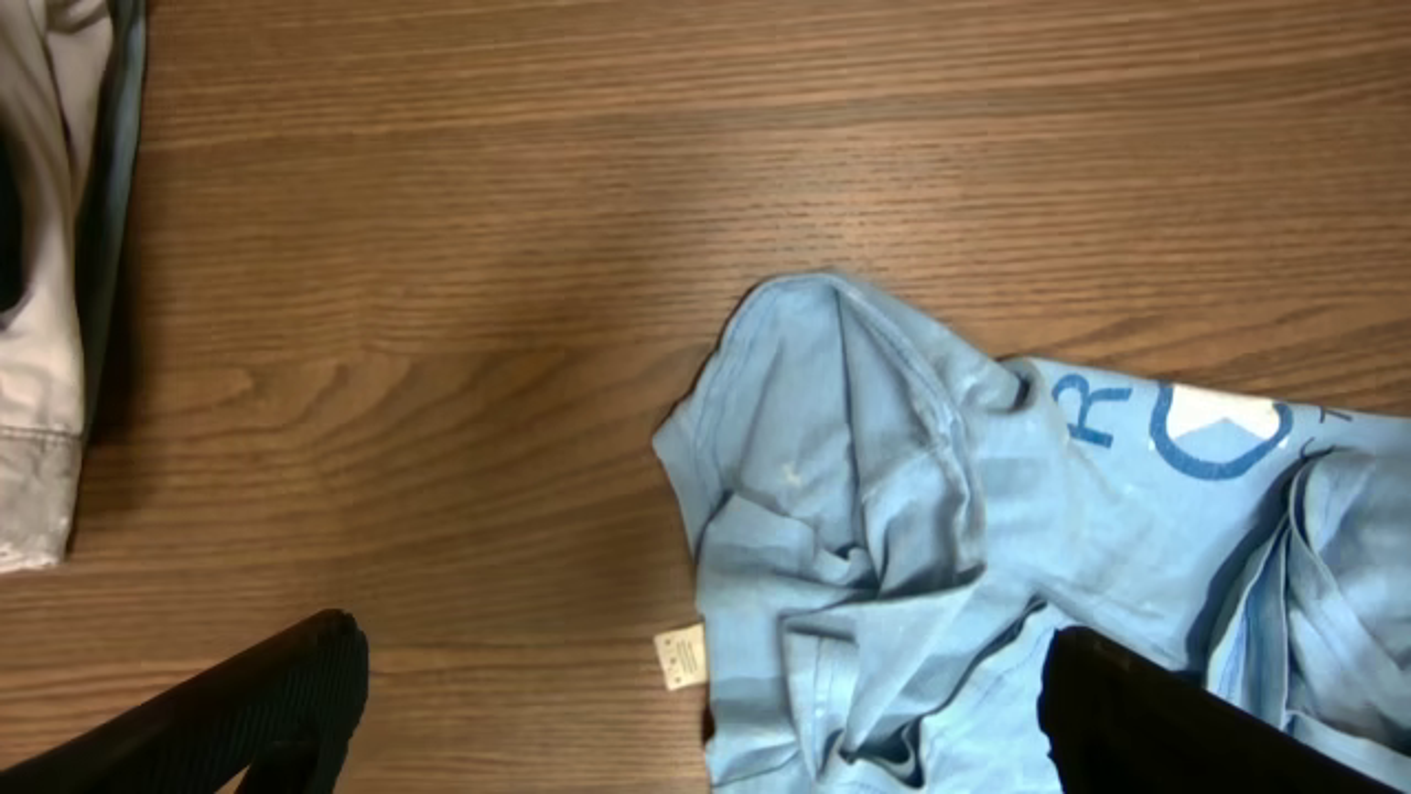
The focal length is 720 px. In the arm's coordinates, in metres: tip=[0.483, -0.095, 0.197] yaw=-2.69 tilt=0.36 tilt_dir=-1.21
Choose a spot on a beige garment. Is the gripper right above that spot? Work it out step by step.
Beige garment: pixel (36, 477)
Going straight down, the gripper lands at: (688, 432)
Gap right in the picture ≈ -0.214 m
Gap up in the picture ≈ -0.008 m
Picture right, in the arm's axes = (cos(yaw), sin(yaw)) = (cos(-2.69), sin(-2.69)) = (-0.900, -0.436)
Picture up, in the arm's axes = (-sin(yaw), cos(yaw)) = (0.436, -0.900)
Move = gap right × picture right + gap up × picture up = -0.214 × (-0.900, -0.436) + (-0.008) × (0.436, -0.900) = (0.189, 0.101) m
Target = tip + move = (0.483, -0.095) + (0.189, 0.101) = (0.672, 0.006) m
Length of the move = √(0.189² + 0.101²) = 0.214 m
Lined up (within 0.02 m)? 0.214 ≥ 0.02, so no
